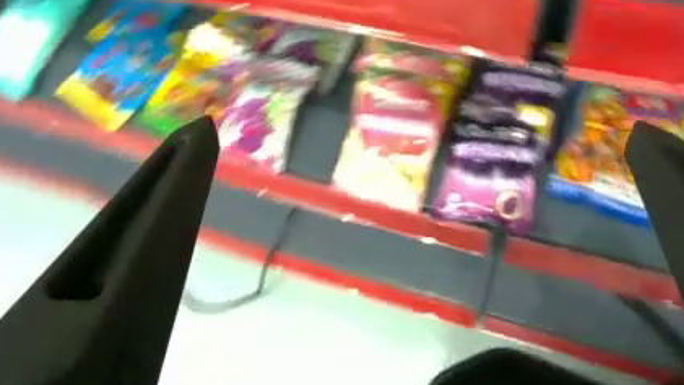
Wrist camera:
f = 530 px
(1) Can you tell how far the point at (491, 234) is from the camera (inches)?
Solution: Depth: 23.7 in.
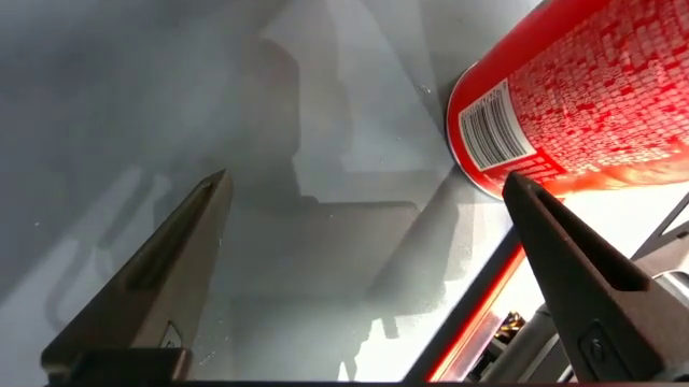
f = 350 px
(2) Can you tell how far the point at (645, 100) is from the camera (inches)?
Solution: Depth: 3.5 in.
